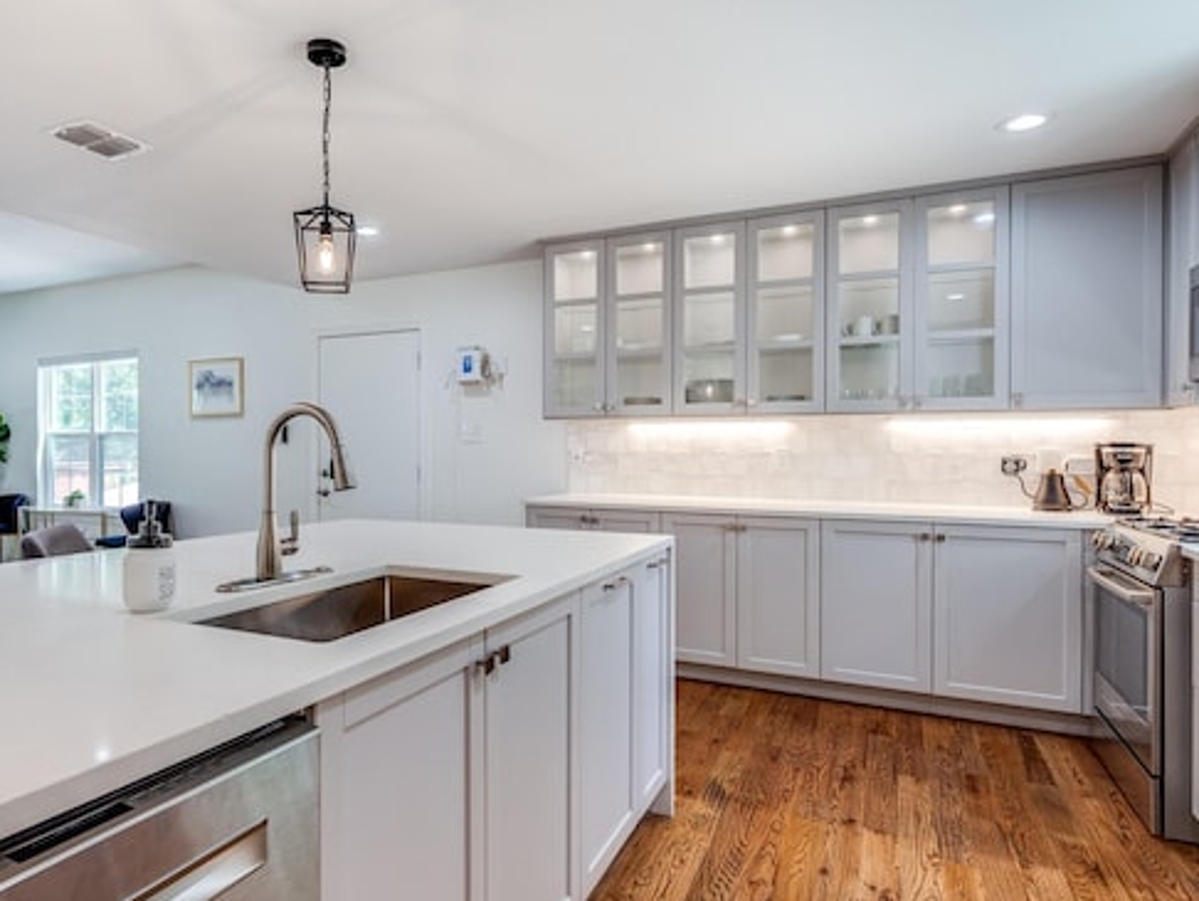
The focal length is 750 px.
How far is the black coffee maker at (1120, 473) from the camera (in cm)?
323.4
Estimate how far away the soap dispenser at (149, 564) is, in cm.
137.0
